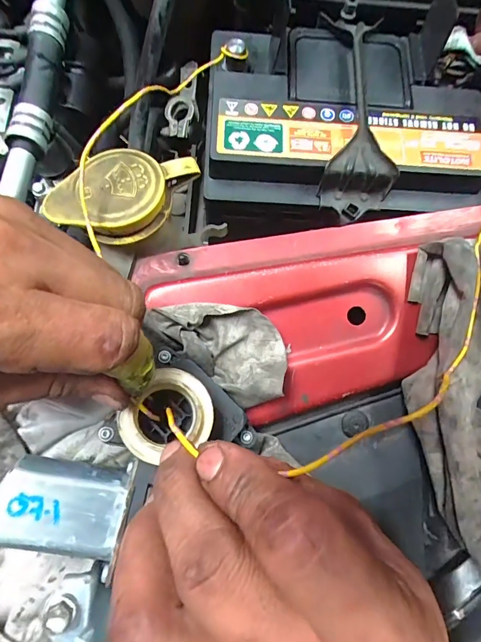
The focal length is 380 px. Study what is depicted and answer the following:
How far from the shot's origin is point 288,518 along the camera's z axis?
0.096 m

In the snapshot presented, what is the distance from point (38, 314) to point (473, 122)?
0.339 meters

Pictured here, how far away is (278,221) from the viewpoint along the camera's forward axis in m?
0.313

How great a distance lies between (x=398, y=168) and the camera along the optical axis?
0.281 meters

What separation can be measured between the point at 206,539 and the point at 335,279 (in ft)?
0.546

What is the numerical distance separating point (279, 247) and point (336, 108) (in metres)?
0.134

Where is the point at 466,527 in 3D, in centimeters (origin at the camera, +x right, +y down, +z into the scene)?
(10.7, 9.8, 18.0)

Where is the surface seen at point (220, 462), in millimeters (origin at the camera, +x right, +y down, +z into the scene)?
(-7, 47, 126)

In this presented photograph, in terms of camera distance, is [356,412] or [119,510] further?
[356,412]

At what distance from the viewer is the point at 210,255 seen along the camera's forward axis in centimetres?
24.4

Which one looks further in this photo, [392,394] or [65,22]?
[65,22]

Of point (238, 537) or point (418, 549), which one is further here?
point (418, 549)

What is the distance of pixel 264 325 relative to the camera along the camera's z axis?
0.228m

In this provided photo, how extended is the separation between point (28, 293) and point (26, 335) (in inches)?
0.51

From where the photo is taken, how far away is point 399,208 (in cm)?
30.1

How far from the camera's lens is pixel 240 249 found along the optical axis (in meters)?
0.246

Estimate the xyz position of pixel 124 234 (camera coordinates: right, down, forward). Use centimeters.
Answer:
(-6.6, -5.0, 21.8)

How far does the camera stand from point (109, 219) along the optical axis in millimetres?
211

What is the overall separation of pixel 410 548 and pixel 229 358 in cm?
15.5

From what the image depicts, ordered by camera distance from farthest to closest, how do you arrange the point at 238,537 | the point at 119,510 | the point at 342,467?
the point at 342,467 > the point at 119,510 > the point at 238,537

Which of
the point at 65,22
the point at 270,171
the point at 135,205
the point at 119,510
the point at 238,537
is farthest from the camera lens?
the point at 65,22

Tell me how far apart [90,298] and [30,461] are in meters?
0.096

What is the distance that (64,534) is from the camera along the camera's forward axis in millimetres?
166
